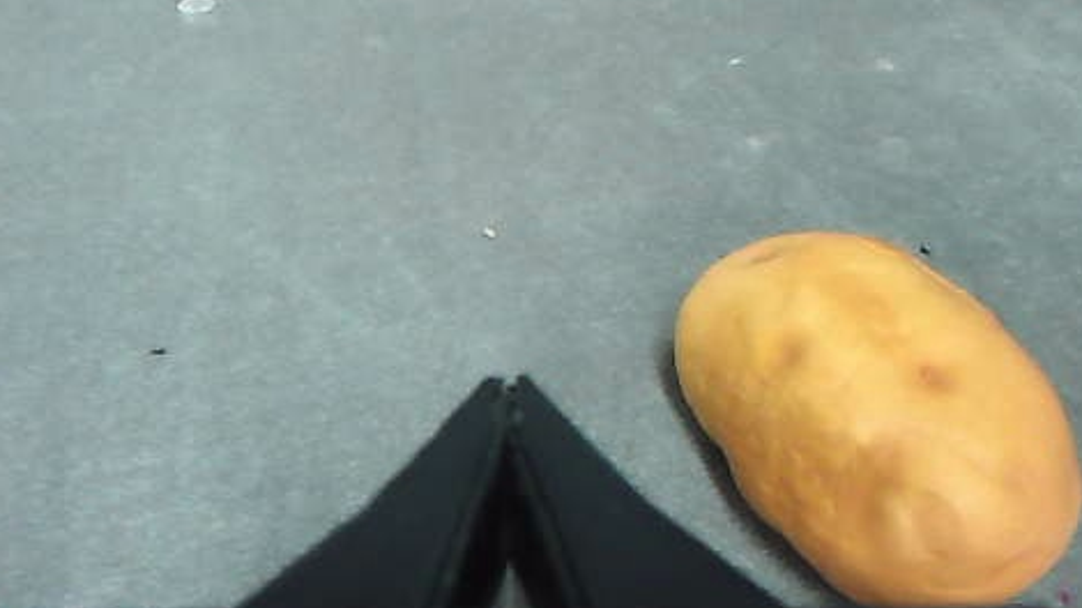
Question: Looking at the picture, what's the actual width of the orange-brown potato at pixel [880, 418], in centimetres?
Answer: 6.2 cm

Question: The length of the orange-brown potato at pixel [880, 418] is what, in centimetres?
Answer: 8.7 cm

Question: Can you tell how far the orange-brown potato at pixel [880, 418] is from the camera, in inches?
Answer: 7.6 in

